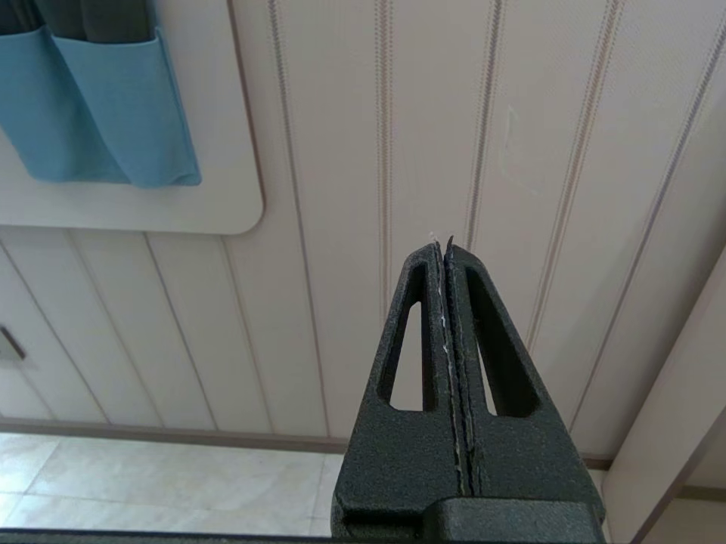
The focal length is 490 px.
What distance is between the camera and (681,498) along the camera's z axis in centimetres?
96.4

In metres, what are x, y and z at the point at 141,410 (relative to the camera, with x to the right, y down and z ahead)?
(-0.473, 0.299, 1.077)

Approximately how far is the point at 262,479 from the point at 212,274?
1.628 feet

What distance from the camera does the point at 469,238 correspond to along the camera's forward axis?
0.718m

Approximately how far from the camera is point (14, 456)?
115.4cm

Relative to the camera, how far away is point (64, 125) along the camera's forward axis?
1.961ft

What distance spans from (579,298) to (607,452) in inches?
18.49

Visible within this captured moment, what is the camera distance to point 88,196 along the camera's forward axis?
0.707 m

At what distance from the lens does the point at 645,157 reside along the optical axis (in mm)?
616

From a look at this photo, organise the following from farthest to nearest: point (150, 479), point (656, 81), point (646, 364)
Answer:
point (150, 479), point (646, 364), point (656, 81)

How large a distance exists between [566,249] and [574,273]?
0.051m

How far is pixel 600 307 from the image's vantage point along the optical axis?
776 mm

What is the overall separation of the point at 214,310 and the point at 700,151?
0.768 meters

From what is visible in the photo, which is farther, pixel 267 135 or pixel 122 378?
pixel 122 378

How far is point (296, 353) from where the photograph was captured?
0.914 meters

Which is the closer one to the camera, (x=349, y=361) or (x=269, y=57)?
(x=269, y=57)

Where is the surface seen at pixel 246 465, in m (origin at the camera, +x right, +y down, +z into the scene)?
(-0.250, 0.419, 1.069)

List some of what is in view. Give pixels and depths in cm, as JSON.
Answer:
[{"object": "panelled wall", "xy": [383, 151], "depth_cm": 64.8}]
